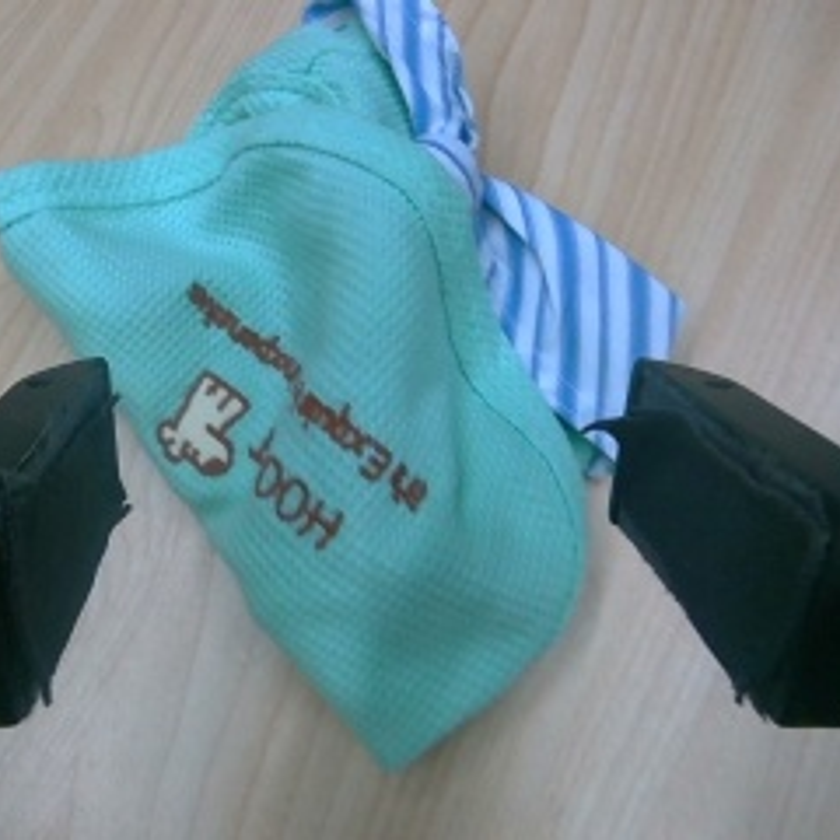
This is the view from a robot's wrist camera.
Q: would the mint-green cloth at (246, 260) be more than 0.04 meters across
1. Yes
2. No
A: 1
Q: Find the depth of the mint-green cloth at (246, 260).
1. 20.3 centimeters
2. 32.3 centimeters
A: 1
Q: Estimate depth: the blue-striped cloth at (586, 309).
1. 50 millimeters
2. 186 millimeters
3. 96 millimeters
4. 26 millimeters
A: 2
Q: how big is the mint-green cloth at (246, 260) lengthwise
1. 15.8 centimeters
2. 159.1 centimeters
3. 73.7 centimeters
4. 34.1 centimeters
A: 1
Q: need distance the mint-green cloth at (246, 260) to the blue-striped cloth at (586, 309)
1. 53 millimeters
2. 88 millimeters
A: 2
